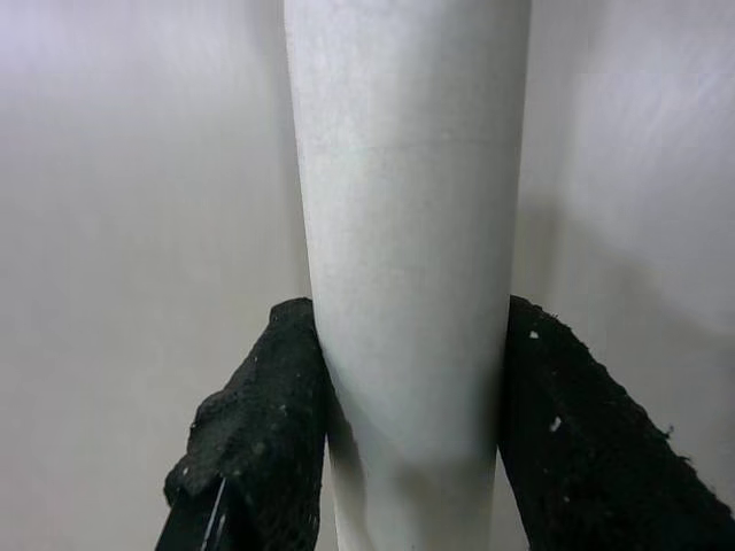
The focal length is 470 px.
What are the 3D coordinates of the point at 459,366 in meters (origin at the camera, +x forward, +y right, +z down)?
(0.070, 0.013, 0.013)

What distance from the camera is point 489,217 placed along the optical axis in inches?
2.55

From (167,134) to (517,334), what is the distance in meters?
0.146

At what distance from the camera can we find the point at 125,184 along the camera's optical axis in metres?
0.174

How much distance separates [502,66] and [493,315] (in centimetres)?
3.5

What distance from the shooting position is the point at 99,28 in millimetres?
169

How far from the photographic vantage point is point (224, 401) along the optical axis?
0.063 meters

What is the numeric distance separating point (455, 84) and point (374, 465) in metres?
0.061

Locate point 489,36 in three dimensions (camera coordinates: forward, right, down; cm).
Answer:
(5.9, 1.5, -3.0)

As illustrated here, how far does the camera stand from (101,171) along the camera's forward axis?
175mm

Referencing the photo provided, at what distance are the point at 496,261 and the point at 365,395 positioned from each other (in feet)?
0.095

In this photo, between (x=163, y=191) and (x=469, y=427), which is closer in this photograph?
(x=469, y=427)

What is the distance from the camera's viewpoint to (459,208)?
6.3cm

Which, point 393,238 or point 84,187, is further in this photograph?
point 84,187

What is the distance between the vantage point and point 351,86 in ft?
0.203

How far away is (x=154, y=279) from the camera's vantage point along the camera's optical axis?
183 mm

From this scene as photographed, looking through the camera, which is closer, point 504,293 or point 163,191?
point 504,293

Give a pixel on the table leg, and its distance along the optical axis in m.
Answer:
[408, 287], 0.066 m
